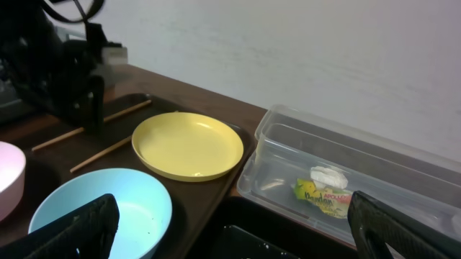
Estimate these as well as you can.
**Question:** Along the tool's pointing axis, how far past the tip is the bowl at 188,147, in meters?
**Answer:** Close to 0.28 meters.

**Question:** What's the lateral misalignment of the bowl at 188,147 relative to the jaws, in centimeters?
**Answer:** It comes to 7 centimeters left.

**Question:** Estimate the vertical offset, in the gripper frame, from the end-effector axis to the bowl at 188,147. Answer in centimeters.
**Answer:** Shift 13 centimeters down.

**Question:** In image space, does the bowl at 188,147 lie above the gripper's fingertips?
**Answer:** Yes.

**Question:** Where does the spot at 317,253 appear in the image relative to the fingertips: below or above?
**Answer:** The spot at 317,253 appears below the fingertips in the image.

